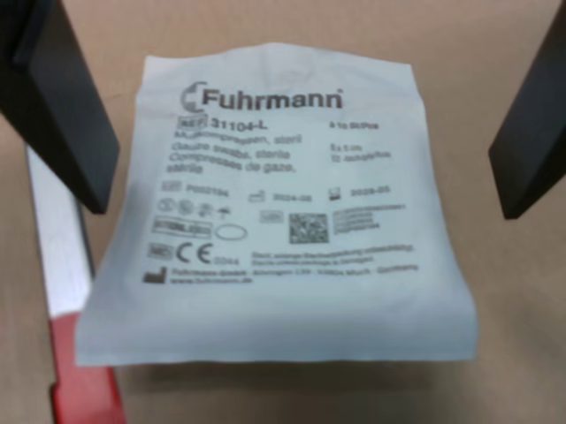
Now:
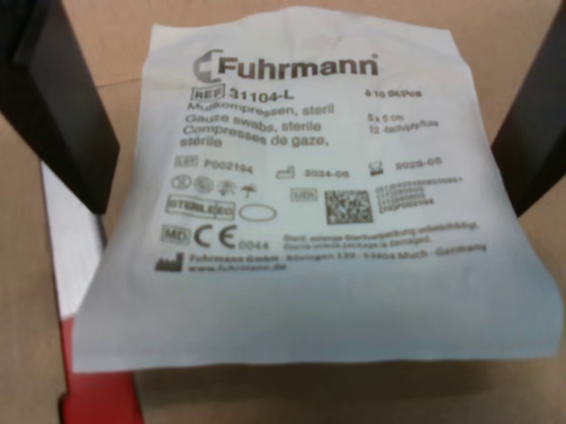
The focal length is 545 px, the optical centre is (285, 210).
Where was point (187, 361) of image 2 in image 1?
[168, 359]
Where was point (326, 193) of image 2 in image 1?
[291, 215]
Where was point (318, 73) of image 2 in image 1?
[290, 105]
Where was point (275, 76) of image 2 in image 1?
[252, 107]
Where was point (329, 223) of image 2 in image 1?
[291, 242]
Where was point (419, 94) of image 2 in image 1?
[376, 126]
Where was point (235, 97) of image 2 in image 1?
[216, 126]
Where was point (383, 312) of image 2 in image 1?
[329, 320]
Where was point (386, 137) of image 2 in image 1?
[345, 165]
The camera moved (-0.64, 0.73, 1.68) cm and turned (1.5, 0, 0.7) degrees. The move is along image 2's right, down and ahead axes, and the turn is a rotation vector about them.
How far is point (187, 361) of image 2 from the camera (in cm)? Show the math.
Match in image 1: (168, 359)
Lens distortion: small
With the camera's turn undone = (168, 359) rotated by (-1.5, 0, -0.7) degrees = (169, 376)
Shift in x = 169 − 187 = -18 px
Pixels from centre = 169 − 285 = -116 px
Depth = (focal length × move right − pixels from centre × move ahead) / shift = (545 × (-0.64) − (-116) × 1.68) / (-18) = (-348.8 − (-194.88)) / (-18) = -153.92 / (-18) = 8.6 cm
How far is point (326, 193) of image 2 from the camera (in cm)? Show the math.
Match in image 1: (291, 215)
Lens distortion: small
With the camera's turn undone = (291, 215) rotated by (-1.5, 0, -0.7) degrees = (291, 229)
Shift in y = 229 − 193 = 36 px
Pixels from centre = 229 − 210 = 19 px
Depth = (focal length × move down − pixels from centre × move ahead) / shift = (545 × 0.73 − 19 × 1.68) / 36 = (397.85 − 31.92) / 36 = 365.93 / 36 = 10.2 cm
